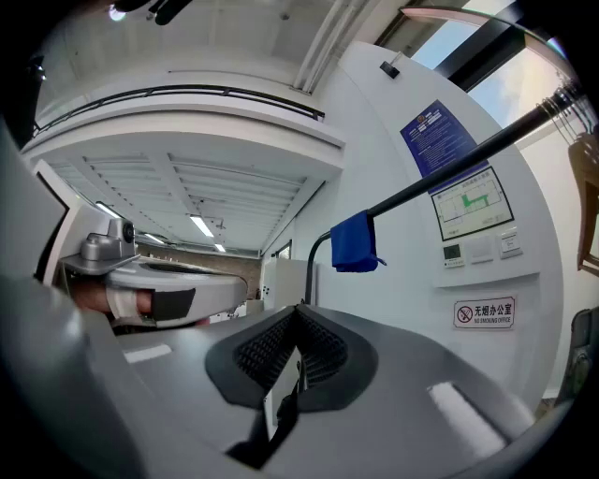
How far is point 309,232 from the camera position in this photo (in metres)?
1.779

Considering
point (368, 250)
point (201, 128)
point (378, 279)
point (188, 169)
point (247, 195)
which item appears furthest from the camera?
point (247, 195)

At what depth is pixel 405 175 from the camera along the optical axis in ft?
2.017

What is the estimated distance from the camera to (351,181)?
1.080m

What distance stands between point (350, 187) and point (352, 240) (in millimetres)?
903

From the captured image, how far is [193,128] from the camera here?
2.644 ft

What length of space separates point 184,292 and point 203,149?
1461mm

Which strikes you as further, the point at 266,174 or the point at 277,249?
the point at 277,249

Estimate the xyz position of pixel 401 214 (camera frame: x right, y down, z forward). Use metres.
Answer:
(0.539, -0.119, 0.643)

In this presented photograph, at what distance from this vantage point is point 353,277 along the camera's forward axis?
94.2 cm

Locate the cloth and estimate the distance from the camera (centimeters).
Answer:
(353,242), 34.0 centimeters

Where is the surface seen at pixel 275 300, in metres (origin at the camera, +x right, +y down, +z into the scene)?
(-0.217, 0.581, 1.220)

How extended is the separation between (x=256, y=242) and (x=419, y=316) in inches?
187.14

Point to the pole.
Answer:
[450,166]

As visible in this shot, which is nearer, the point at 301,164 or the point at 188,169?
the point at 301,164

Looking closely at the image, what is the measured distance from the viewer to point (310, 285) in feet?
1.873

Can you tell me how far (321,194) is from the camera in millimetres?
1570

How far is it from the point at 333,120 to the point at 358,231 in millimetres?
1842

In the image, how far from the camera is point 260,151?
3.498 ft
